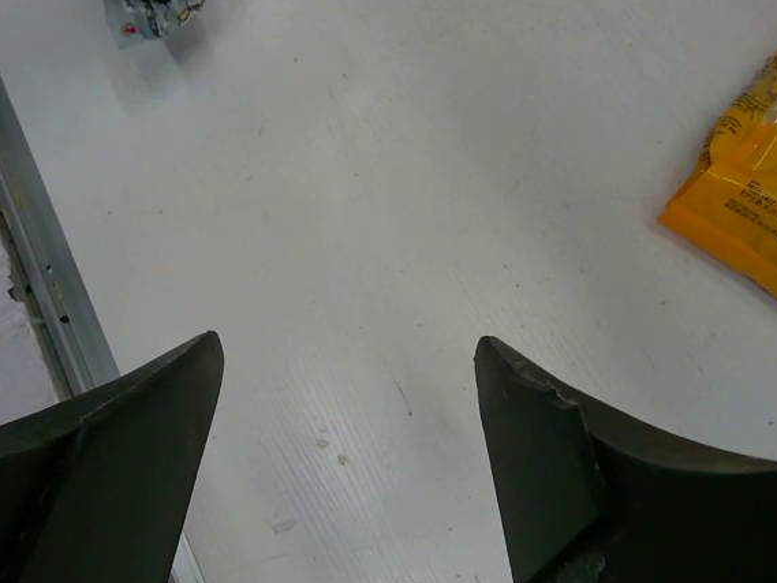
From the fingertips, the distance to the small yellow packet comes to 22.7cm.
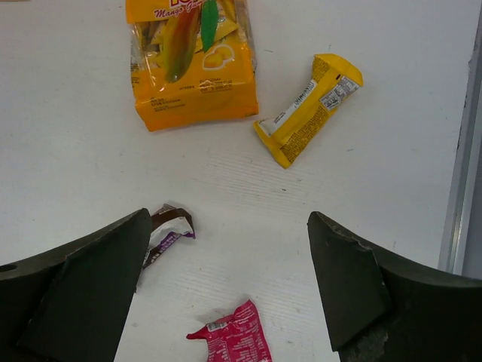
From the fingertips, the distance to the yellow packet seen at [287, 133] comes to 20.9cm.
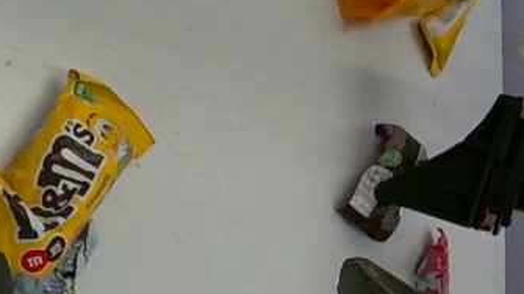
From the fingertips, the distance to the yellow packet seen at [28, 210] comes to 13.2cm.
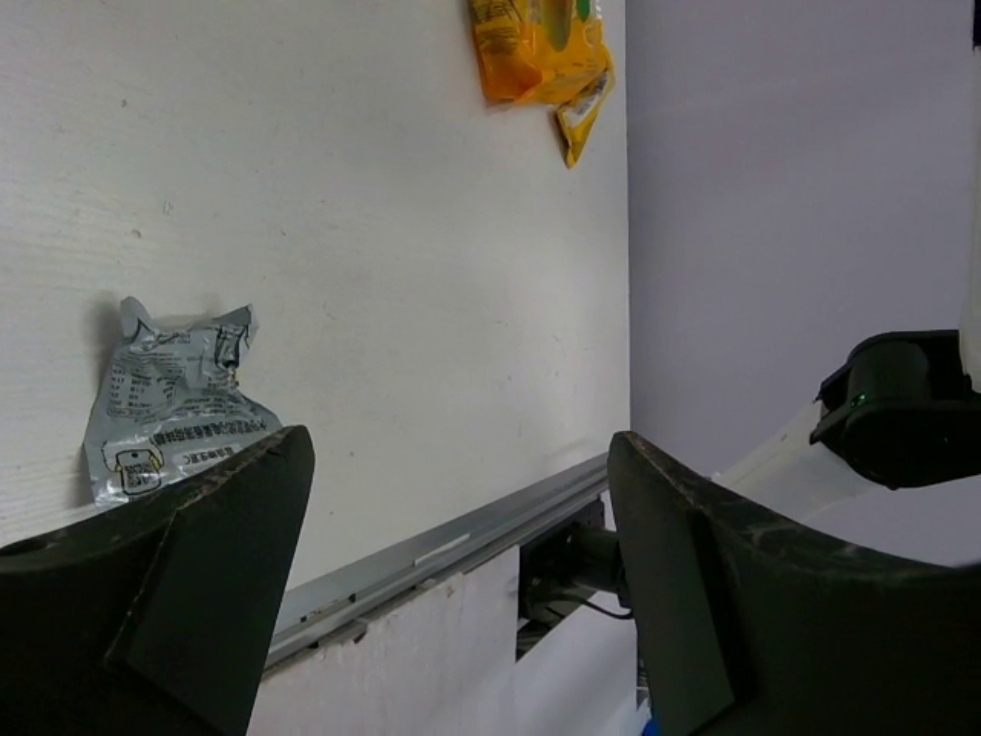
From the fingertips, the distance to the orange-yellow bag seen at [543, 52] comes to 43.8cm.
